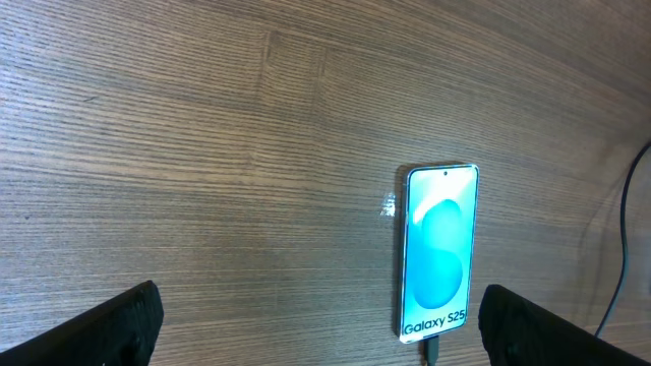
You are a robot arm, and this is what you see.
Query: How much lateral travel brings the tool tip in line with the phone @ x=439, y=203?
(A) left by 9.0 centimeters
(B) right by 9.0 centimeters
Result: B
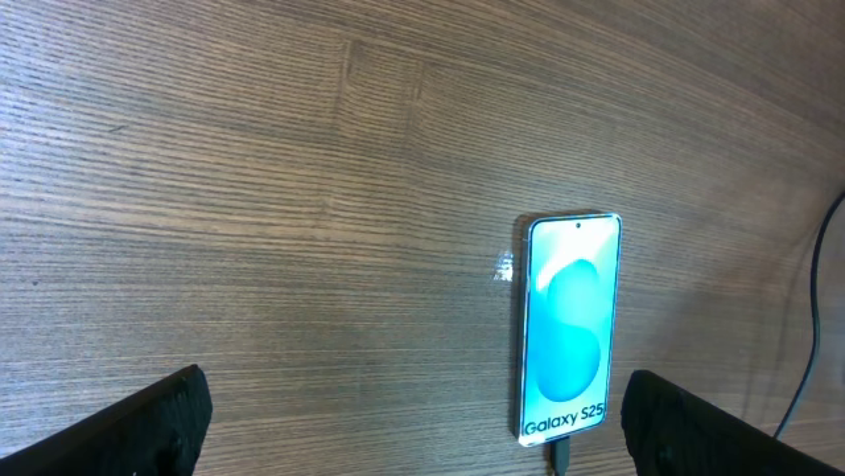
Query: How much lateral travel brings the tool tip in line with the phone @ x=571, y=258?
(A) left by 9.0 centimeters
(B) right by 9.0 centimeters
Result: B
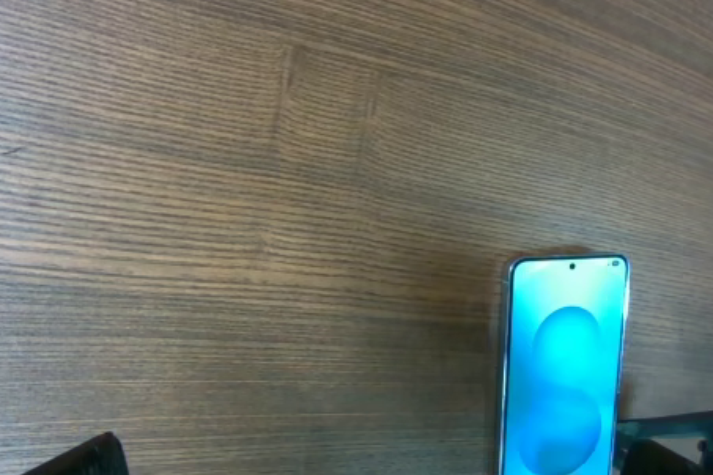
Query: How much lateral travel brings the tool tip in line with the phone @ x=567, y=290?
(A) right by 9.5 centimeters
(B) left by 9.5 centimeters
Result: A
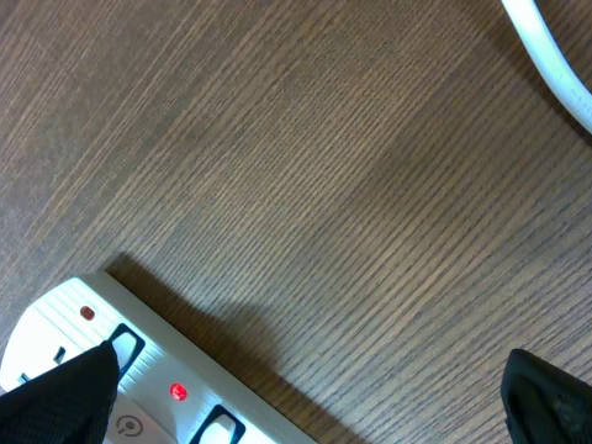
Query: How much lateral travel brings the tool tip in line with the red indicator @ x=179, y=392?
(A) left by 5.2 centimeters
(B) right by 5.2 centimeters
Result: A
